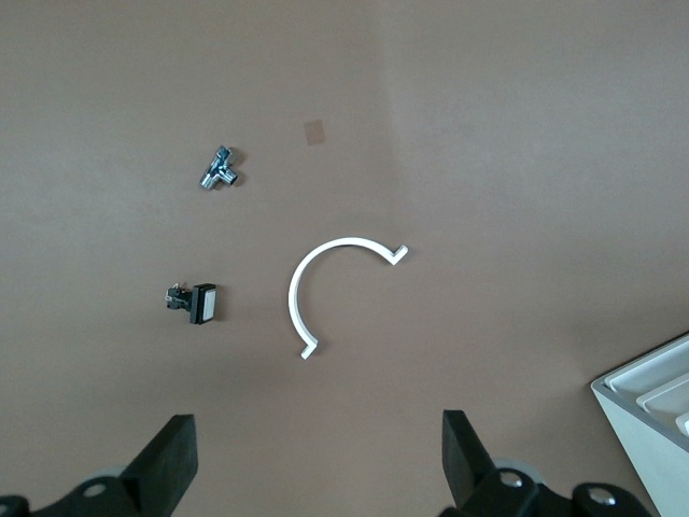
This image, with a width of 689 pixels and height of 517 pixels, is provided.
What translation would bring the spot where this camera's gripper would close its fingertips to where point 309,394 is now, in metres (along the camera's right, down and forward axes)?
(-0.043, 0.119, 0.411)

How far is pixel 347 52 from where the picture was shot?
0.528 meters

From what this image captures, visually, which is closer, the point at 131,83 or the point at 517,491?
the point at 517,491

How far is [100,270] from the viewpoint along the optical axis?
1.857ft

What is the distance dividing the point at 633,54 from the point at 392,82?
0.303 meters

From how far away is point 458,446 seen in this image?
0.412 ft

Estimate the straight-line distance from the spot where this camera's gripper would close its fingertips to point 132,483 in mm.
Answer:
71

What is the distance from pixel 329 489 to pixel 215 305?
30.6 centimetres

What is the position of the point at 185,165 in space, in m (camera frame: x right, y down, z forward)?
(-0.214, -0.129, 0.548)

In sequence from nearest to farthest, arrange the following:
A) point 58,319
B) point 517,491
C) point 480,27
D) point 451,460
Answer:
point 517,491 < point 451,460 < point 480,27 < point 58,319

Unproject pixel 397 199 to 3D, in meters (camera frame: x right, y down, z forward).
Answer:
(0.065, -0.083, 0.545)

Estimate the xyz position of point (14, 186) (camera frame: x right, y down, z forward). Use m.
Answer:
(-0.449, -0.103, 0.557)

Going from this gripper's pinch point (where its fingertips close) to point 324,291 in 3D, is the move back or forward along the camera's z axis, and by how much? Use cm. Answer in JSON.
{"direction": "forward", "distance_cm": 39.5}

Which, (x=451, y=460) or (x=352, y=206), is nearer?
(x=451, y=460)

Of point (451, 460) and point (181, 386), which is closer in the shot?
point (451, 460)

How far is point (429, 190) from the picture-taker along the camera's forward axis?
1.780 ft

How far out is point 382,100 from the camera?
20.98 inches

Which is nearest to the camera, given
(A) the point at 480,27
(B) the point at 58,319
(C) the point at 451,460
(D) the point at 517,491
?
(D) the point at 517,491

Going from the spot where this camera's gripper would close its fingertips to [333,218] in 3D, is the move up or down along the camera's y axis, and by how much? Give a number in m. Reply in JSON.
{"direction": "up", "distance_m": 0.121}

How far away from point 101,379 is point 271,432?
0.250 metres

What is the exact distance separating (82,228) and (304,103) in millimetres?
343

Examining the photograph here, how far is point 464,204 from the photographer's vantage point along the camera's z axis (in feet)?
1.782

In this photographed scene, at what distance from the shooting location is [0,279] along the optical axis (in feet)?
1.872

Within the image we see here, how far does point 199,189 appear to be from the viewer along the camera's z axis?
0.551 m

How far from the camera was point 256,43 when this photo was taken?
53.0 centimetres

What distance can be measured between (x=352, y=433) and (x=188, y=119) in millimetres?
477

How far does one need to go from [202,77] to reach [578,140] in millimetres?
491
